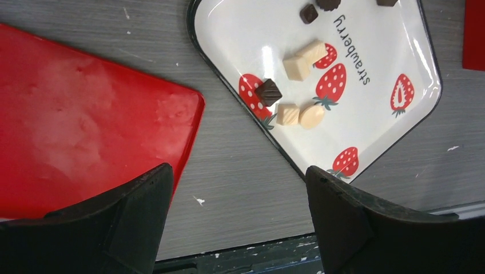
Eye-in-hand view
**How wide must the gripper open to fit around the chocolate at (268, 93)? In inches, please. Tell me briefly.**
From the image, the width of the chocolate at (268, 93) is estimated at 1.0 inches.

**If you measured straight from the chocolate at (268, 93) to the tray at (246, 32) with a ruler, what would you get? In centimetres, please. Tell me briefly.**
The straight-line distance between the chocolate at (268, 93) and the tray at (246, 32) is 7.4 centimetres.

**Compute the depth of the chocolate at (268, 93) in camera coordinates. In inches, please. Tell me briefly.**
Seen from the camera, the chocolate at (268, 93) lies at a depth of 11.8 inches.

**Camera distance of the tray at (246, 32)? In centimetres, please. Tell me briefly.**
In camera coordinates, the tray at (246, 32) has a depth of 28.0 centimetres.

